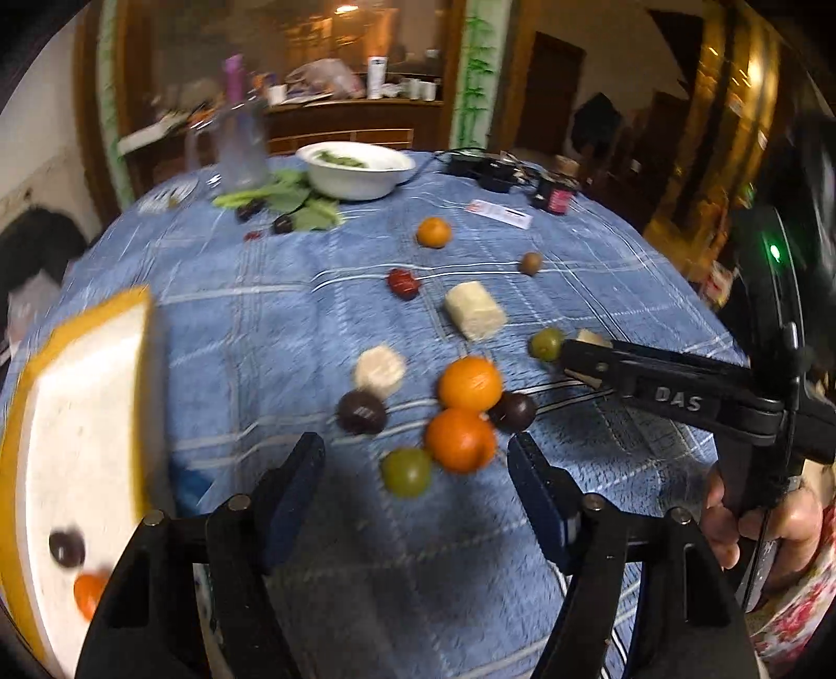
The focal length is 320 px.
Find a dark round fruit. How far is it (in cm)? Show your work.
Pixel: (361, 413)
Endpoints: (336, 412), (385, 412)
Apparent span = 385 - 336 = 49 px
Real span ≈ 2.6 cm
Depth = focal length * real span / apparent span = 320 * 2.6 / 49 = 17.0 cm
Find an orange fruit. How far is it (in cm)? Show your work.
Pixel: (460, 439)
Endpoints: (439, 462), (482, 419)
Apparent span = sqrt((482 - 439)^2 + (462 - 419)^2) = 61 px
Real span ≈ 3.0 cm
Depth = focal length * real span / apparent span = 320 * 3.0 / 61 = 15.7 cm
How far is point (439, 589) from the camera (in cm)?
11.9
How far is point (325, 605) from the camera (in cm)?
10.5
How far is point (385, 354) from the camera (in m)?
0.195
